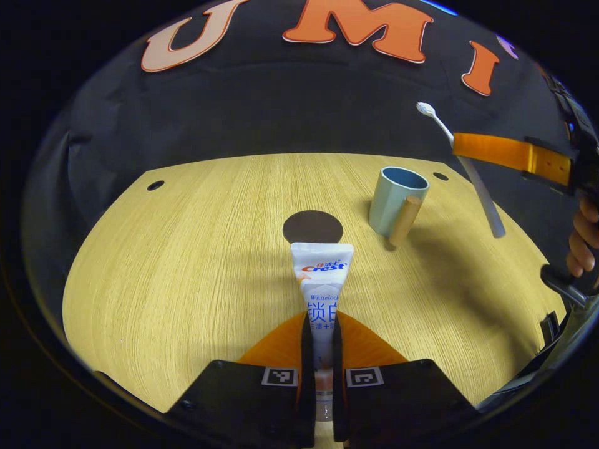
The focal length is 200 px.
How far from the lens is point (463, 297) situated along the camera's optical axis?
18.6 cm

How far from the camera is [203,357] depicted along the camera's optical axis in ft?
0.474

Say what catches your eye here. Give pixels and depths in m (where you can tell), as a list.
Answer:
- wooden desktop (183,262): 0.244 m
- white toothbrush (479,186)
- white toothpaste tube (321,274)
- dark round coaster (312,226): 0.302 m
- pale blue cup (395,196): 0.233 m

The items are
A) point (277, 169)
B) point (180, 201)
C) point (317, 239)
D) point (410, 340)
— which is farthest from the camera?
point (277, 169)

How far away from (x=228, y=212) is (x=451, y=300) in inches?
14.85

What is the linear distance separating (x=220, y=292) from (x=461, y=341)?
0.996 ft

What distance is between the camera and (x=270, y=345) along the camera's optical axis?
0.088m

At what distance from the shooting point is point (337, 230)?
29.6 centimetres

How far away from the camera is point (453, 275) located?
0.218 m

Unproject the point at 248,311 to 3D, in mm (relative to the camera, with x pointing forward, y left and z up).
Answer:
(197, 59, -108)

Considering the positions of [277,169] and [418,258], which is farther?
[277,169]

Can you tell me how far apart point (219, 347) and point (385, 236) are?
0.921 feet

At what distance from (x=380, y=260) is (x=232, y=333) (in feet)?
0.698

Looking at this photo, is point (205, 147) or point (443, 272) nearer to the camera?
point (443, 272)

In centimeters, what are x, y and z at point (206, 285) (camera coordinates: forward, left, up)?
(21.9, 11.7, -8.4)

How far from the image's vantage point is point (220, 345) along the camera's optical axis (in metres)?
0.161

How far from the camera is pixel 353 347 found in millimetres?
83

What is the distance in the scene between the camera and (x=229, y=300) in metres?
0.205
